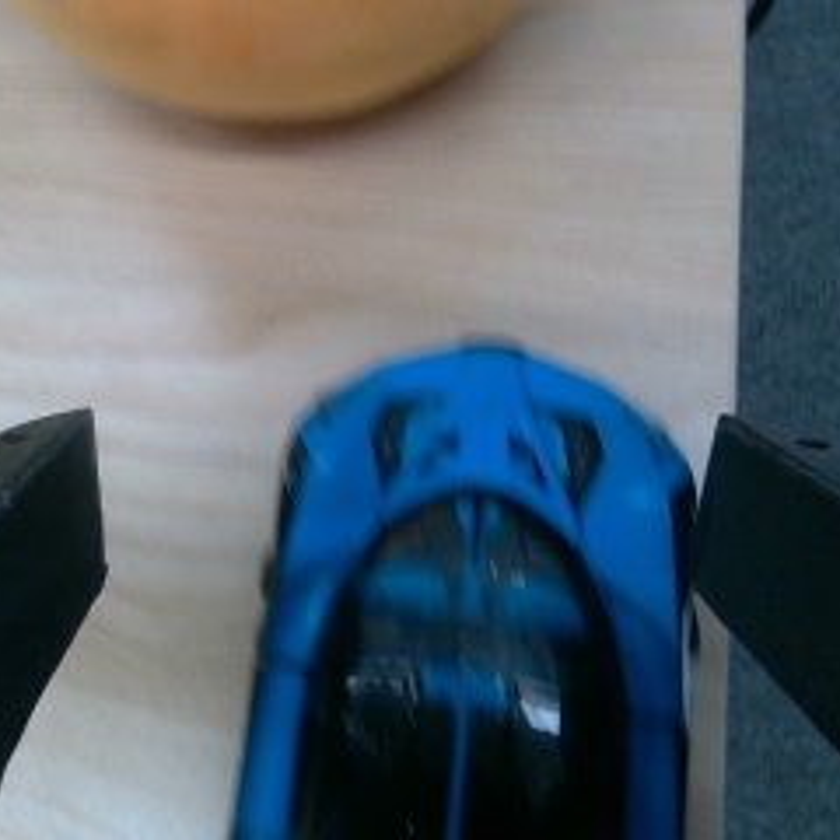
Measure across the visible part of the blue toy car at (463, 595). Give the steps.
Physical size ≈ 6.1 cm
Endpoints: (266, 590), (686, 601)
Size in the image = √((686 - 266)² + (601 - 590)²) = 420 px
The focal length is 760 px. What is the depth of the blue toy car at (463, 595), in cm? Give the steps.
Distance from the camera = focal length × physical size / size in the image = 760 × 6.1 / 420 = 11.0 cm
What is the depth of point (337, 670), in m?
0.113
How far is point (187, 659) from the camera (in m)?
0.144
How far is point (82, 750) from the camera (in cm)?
14.0
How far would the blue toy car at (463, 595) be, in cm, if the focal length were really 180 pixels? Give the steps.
Distance from the camera = focal length × physical size / size in the image = 180 × 6.1 / 420 = 2.6 cm
